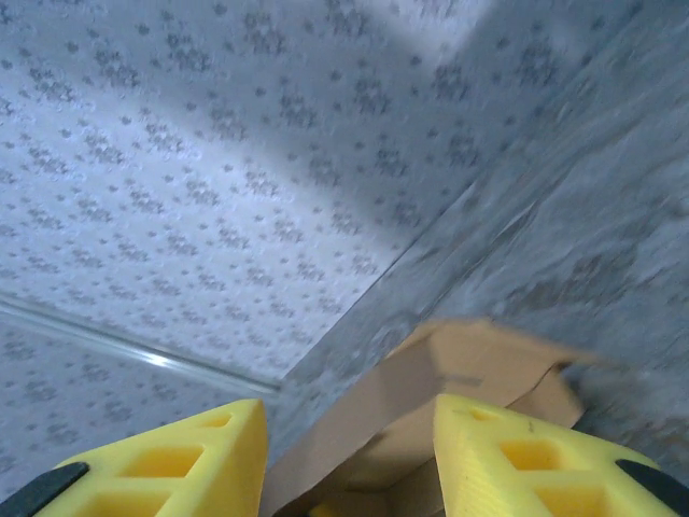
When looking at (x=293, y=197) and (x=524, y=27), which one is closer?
(x=524, y=27)

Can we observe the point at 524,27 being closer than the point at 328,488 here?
No

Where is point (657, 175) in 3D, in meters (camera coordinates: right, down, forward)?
(0.222, -0.060, 0.297)

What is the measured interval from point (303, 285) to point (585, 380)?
0.47 m

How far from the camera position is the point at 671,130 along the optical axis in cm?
30.1

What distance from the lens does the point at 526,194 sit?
420mm

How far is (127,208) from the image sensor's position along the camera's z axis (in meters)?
0.60

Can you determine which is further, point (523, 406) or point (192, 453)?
point (523, 406)

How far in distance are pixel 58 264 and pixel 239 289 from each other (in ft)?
1.00

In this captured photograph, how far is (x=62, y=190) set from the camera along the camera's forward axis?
1.925ft

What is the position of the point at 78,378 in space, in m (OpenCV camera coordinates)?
(-0.493, 0.220, 0.766)

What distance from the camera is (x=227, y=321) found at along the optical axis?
0.78m

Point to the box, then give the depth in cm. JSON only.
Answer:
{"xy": [463, 361], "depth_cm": 22.8}

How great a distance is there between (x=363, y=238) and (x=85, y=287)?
506 millimetres

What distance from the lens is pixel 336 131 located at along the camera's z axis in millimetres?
500

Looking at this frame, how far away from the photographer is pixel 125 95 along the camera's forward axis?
1.588ft

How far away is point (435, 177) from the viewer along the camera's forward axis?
0.53m

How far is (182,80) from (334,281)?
1.184 ft
